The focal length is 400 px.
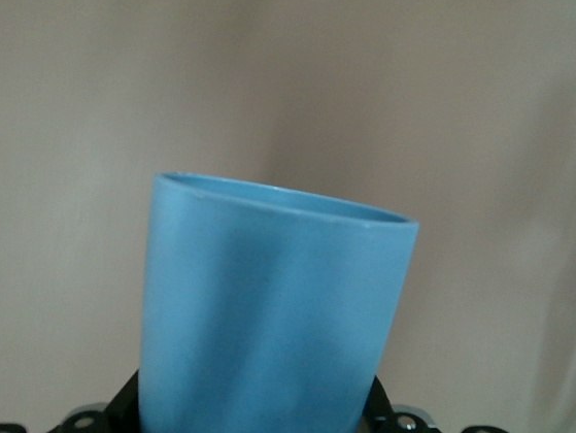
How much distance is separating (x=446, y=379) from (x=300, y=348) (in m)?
0.470

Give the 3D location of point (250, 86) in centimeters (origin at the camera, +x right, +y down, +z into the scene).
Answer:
(-3.8, -13.4, 41.2)

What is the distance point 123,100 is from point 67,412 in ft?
0.988

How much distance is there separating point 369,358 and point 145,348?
0.198ft

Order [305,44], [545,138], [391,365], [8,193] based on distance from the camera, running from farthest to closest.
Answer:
[545,138], [391,365], [305,44], [8,193]

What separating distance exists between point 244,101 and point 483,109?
29.7cm

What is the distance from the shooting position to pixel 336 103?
0.439 meters

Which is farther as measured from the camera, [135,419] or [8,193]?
[8,193]

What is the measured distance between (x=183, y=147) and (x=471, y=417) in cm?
47.6

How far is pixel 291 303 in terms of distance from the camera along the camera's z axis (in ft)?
0.293

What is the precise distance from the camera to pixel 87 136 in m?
0.370

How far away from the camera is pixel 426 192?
473 millimetres

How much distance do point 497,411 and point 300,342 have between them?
54.4 centimetres

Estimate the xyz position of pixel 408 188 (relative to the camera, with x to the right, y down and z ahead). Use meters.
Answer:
(0.140, -0.033, 0.467)

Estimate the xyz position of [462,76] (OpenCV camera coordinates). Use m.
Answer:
(0.209, -0.168, 0.483)

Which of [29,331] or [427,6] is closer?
[29,331]

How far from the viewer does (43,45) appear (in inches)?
14.11

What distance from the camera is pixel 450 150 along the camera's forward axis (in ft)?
1.580

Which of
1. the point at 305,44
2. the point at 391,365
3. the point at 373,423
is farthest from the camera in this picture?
the point at 391,365

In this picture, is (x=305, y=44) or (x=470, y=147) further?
(x=470, y=147)

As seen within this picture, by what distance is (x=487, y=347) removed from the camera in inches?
19.84

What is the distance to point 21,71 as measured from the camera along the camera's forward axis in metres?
0.354

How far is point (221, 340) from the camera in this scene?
0.092 m
